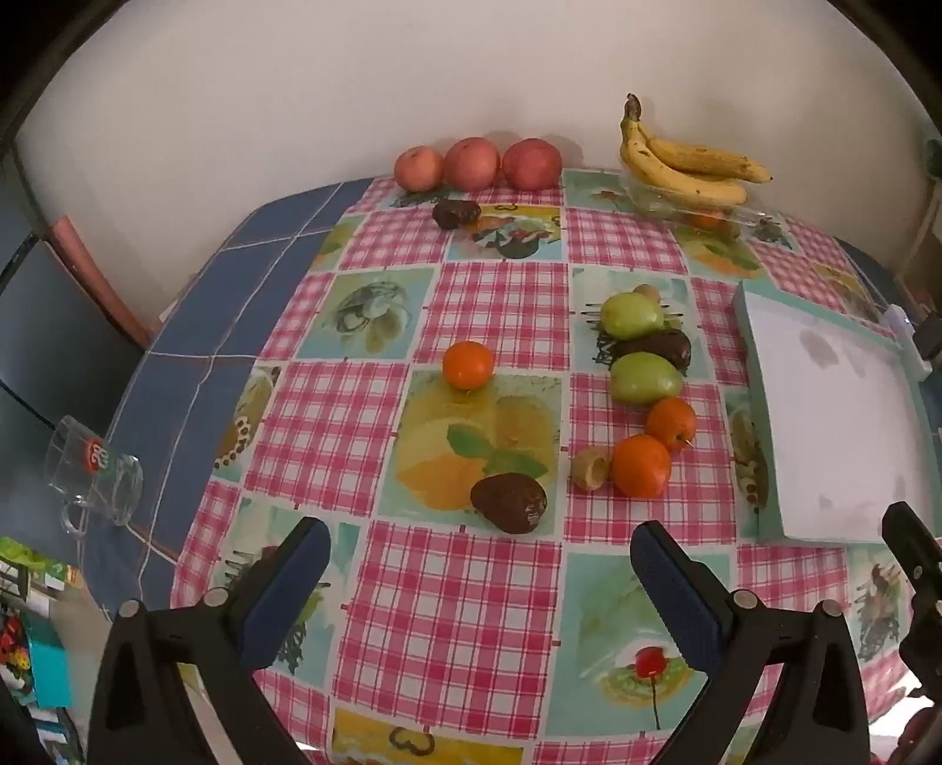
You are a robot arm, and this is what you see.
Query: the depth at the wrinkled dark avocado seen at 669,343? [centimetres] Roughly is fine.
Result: I'd say 23 centimetres.
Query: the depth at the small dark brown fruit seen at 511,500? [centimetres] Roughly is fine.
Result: I'd say 19 centimetres.
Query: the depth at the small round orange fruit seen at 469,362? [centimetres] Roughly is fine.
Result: I'd say 25 centimetres.
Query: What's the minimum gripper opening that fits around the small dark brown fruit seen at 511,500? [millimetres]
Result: 41 millimetres or so.
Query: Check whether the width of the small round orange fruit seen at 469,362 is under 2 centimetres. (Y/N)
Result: N
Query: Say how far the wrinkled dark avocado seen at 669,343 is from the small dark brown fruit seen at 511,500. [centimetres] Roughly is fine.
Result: Roughly 16 centimetres in a straight line.
